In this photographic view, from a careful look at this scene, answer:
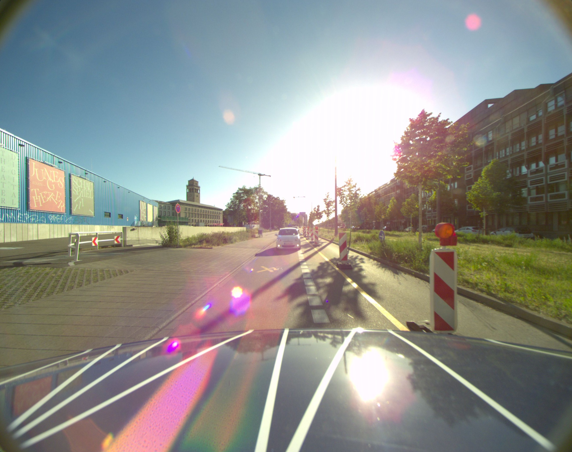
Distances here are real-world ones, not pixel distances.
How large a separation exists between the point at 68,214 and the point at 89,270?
70.6 ft

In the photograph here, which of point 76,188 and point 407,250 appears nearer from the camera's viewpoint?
point 407,250

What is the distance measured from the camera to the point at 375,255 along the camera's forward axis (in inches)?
385

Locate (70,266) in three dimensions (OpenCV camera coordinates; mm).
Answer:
(-8112, 1423, 7511)

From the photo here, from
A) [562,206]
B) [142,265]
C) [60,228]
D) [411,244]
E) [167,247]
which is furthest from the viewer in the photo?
[562,206]

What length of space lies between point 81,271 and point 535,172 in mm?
51422

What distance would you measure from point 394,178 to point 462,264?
3911 millimetres

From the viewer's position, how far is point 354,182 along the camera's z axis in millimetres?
17385

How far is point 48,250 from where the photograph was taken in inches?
507

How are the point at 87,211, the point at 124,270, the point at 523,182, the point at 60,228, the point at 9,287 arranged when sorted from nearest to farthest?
the point at 9,287 < the point at 124,270 < the point at 60,228 < the point at 87,211 < the point at 523,182

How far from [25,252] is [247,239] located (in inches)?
599

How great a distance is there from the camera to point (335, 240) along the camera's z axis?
19230 mm

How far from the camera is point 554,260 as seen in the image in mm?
8430

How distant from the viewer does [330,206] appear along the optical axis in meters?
29.0

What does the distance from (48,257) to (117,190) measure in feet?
92.7

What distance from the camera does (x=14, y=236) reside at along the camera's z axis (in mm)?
15167

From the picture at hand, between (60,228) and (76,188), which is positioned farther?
(76,188)

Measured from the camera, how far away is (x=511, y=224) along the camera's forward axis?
34283mm

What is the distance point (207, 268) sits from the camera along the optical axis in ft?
25.7

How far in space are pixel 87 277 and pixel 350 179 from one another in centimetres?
1762

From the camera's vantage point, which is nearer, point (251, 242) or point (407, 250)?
point (407, 250)

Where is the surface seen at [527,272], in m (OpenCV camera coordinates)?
(7.40, 1.36, 6.17)

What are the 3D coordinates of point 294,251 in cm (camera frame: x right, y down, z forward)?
(51, 154, 1348)
